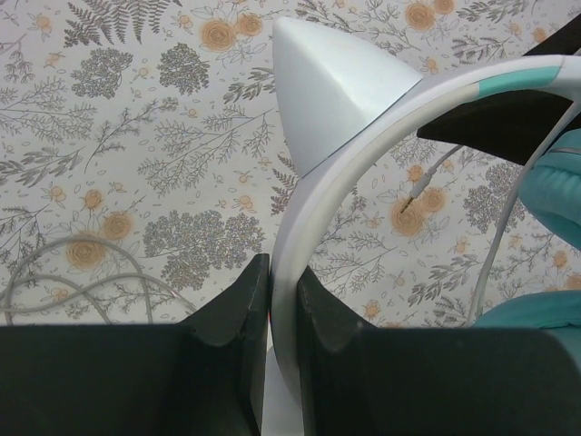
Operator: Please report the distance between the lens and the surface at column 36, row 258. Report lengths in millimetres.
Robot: 371 mm.
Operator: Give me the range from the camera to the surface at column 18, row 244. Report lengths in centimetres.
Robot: 37.0 cm.
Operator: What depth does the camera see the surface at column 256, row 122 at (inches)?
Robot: 16.4 in.
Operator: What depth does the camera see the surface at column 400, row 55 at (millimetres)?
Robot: 450 mm.
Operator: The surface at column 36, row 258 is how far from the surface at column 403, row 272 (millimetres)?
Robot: 407 mm.
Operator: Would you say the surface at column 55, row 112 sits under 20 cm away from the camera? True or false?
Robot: False.
